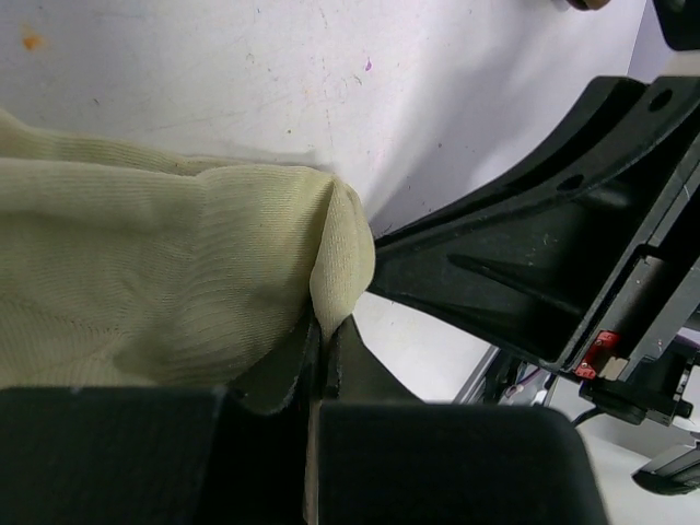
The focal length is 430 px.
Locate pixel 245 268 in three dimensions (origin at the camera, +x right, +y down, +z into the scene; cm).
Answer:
(-3.0, 0.1, 12.6)

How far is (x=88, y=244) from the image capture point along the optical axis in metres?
0.091

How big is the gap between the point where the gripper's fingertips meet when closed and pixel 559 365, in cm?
8.3

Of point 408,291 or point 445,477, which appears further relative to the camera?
point 408,291

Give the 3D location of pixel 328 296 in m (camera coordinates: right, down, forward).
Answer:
(-0.006, 0.010, 0.135)

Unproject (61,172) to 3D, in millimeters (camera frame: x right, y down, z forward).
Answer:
(-55, -18, 81)

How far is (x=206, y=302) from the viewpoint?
121 millimetres

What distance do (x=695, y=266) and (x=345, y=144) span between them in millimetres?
116

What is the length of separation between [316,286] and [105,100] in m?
0.076

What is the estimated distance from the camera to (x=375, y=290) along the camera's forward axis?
6.29 inches

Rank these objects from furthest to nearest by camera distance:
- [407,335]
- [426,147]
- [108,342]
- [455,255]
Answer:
[407,335]
[426,147]
[455,255]
[108,342]

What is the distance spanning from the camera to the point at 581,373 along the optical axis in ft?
0.498

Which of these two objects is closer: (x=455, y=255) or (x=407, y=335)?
(x=455, y=255)

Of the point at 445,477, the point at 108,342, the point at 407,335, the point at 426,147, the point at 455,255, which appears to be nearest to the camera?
the point at 445,477

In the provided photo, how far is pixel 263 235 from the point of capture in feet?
0.414

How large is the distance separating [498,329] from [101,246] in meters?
0.131

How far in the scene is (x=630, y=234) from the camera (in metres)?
0.134

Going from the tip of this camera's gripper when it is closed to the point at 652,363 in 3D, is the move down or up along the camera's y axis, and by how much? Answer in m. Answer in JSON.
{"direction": "down", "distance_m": 0.071}

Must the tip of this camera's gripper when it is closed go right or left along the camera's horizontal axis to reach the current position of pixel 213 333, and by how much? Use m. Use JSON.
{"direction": "left", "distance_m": 0.034}

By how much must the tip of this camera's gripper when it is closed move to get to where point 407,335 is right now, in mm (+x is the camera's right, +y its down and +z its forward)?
(39, 21, 90)

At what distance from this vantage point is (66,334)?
9.4cm

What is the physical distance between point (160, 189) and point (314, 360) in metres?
0.052

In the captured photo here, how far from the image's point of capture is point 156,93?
9.2 cm

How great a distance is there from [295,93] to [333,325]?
67 millimetres

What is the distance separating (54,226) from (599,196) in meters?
0.147

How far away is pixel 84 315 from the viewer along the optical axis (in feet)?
0.314

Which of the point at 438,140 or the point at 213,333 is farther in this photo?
the point at 438,140
